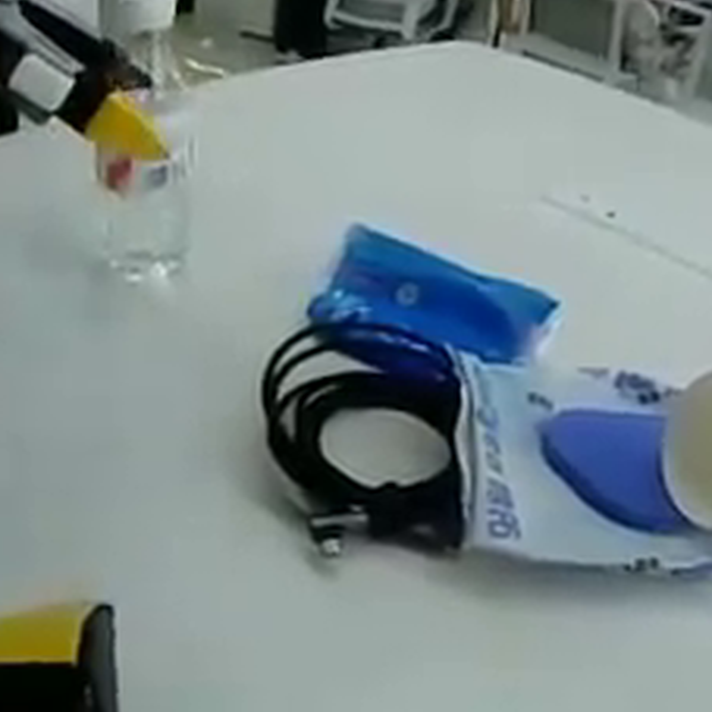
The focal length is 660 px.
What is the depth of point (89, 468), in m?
0.27
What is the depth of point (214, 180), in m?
0.53
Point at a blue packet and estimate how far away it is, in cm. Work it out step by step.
Position in the image: (393, 280)
Endpoints: (334, 271), (537, 347)
Size in the image = √((537 − 334)² + (347 − 271)²) = 217 px
True size ≈ 12.6 cm
Distance = focal length × true size ÷ size in the image = 660 × 12.6 ÷ 217 = 38.3 cm
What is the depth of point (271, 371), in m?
0.30
